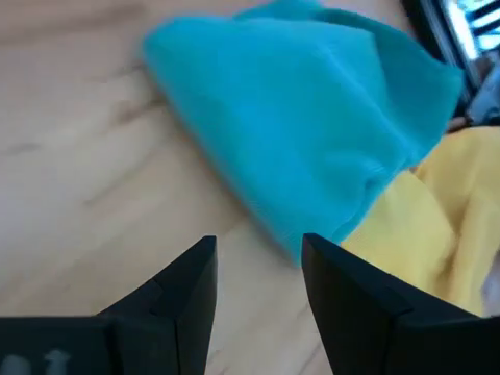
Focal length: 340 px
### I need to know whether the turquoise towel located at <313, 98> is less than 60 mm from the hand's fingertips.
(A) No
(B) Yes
A

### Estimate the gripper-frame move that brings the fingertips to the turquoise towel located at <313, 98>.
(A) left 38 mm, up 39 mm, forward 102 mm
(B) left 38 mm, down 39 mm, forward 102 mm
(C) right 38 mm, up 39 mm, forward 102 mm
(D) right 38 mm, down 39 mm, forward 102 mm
C

